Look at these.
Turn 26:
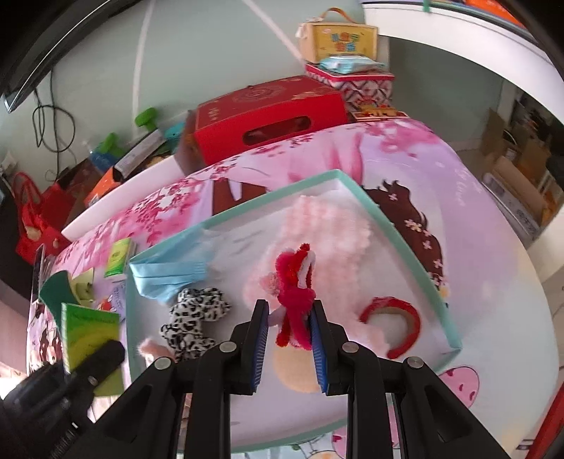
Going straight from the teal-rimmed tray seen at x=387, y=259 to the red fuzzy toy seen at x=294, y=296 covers 12.8 cm.
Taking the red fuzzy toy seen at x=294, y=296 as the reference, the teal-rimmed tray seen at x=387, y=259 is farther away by 8.4 cm.
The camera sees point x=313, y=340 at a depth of 9.7 cm.
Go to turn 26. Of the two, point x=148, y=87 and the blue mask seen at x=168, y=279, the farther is point x=148, y=87.
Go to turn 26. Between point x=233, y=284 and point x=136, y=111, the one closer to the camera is point x=233, y=284.
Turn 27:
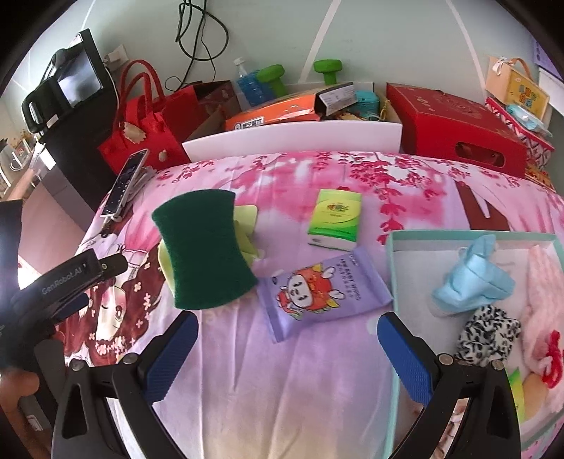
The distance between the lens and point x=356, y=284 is 16.6 cm.
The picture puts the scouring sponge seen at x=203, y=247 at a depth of 16.3 cm.
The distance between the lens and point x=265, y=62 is 42.7 cm.
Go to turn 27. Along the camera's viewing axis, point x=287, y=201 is 25.1 cm out.
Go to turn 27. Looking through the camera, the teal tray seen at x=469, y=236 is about 15.4 cm away.
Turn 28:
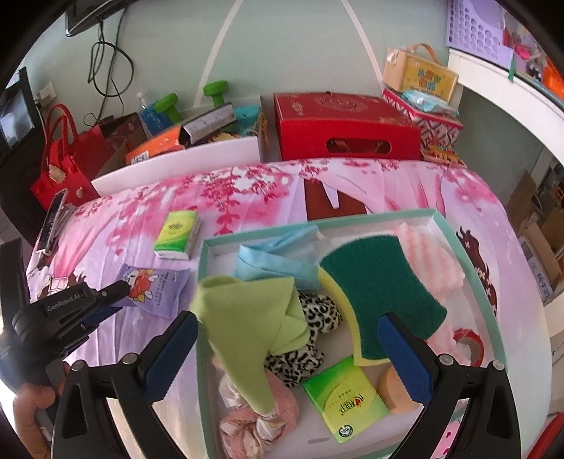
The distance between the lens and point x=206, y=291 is 12.6 cm.
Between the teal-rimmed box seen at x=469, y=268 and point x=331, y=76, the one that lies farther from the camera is point x=331, y=76.
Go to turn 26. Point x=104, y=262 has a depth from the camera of 27.6 cm.
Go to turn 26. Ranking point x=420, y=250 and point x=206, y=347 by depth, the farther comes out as point x=420, y=250.
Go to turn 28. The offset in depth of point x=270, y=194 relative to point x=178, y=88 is -15.1 cm.
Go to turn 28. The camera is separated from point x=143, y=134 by 51.5 cm.
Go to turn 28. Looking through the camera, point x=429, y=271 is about 17.4 cm away.
